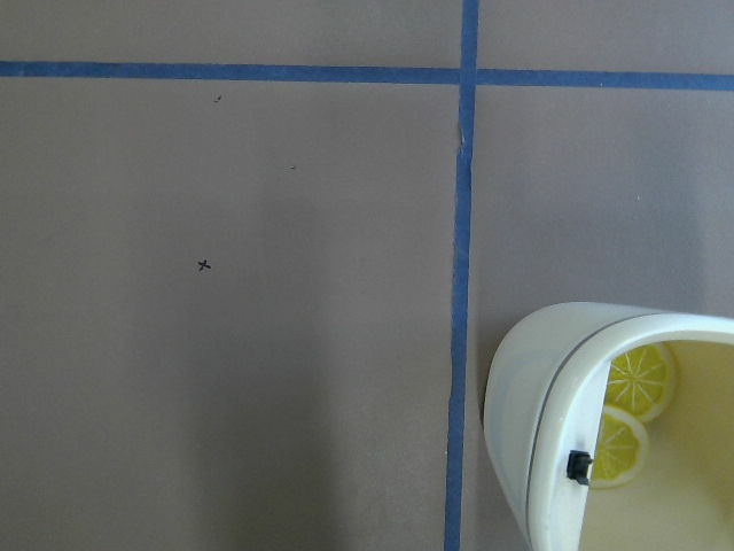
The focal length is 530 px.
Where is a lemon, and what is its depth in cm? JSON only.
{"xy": [623, 444], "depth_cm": 33.7}
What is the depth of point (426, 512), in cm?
35.0
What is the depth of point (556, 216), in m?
0.343
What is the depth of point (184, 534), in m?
0.351
